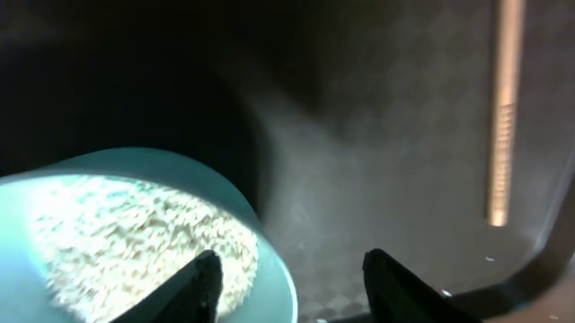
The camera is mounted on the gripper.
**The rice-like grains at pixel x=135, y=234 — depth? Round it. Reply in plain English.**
Relative to the camera, the rice-like grains at pixel x=135, y=234 sit at a depth of 13 cm.

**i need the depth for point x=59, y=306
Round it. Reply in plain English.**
Point x=59, y=306 is at a depth of 13 cm.

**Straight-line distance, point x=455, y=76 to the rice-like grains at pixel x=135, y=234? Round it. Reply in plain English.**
The estimated distance from the rice-like grains at pixel x=135, y=234 to point x=455, y=76 is 16 cm.

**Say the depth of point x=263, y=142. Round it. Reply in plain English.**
Seen from the camera, point x=263, y=142 lies at a depth of 13 cm.

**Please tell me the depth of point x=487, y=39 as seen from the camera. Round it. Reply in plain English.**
Looking through the camera, point x=487, y=39 is about 12 cm away.

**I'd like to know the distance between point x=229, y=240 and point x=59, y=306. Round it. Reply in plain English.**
The distance separating point x=229, y=240 and point x=59, y=306 is roughly 8 cm.

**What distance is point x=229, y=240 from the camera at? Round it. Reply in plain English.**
The camera depth at point x=229, y=240 is 13 cm.

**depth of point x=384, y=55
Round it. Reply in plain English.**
The range from the camera to point x=384, y=55 is 12 cm.

